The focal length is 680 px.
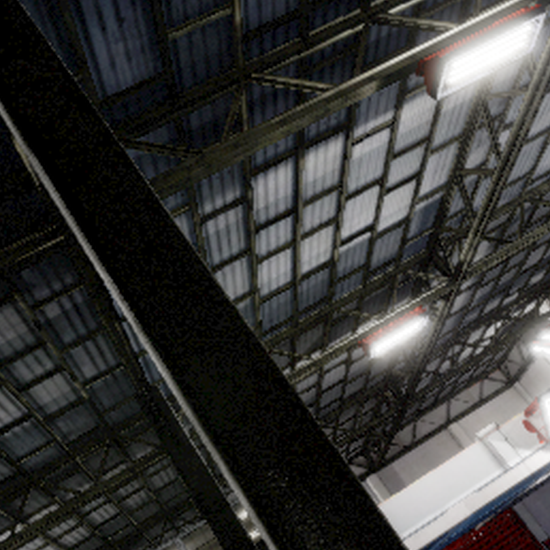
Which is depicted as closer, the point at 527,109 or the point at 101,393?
the point at 527,109

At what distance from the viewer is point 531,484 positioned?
72.7ft

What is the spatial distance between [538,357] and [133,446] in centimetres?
1946

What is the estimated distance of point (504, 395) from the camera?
30.8 meters

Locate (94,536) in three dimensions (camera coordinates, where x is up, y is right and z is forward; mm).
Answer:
(-7525, -5156, 18434)

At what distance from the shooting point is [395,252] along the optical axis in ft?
52.0

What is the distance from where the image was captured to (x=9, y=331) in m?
10.1

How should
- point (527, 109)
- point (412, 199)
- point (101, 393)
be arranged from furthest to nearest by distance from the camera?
point (412, 199) > point (101, 393) > point (527, 109)

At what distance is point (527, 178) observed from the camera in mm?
16949

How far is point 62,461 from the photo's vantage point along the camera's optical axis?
13.9 meters

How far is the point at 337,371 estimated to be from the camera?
64.9 feet

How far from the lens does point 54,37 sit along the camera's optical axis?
722 cm

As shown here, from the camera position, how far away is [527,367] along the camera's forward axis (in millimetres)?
29561

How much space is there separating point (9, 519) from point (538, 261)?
1755 cm

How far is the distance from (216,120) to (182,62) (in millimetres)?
1150

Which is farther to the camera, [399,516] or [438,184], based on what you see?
[399,516]

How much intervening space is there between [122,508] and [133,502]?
1.11ft

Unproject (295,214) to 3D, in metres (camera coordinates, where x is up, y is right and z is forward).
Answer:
(0.96, 0.33, 12.24)

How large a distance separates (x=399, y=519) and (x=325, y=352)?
478cm

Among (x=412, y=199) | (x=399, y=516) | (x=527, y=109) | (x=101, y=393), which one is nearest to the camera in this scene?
(x=527, y=109)

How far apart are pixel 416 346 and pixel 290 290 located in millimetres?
9010

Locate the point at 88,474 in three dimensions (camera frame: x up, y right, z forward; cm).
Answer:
(-469, -433, 1514)
